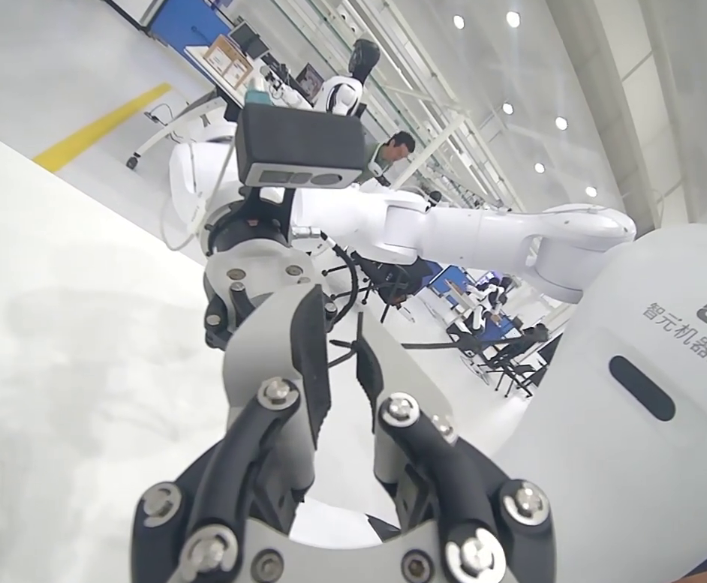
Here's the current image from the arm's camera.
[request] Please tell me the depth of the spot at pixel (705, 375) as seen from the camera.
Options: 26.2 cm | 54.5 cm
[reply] 26.2 cm
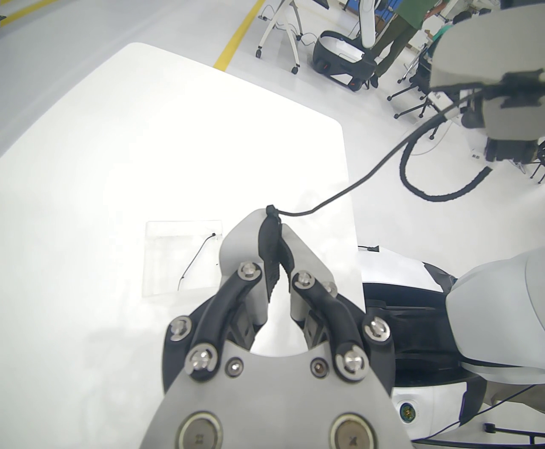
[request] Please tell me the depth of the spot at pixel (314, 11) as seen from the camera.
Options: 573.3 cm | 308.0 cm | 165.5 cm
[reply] 308.0 cm
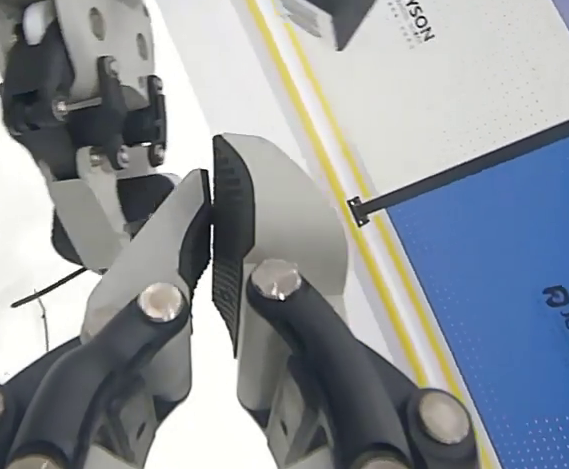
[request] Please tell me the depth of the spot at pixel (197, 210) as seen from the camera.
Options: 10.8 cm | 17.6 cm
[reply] 10.8 cm
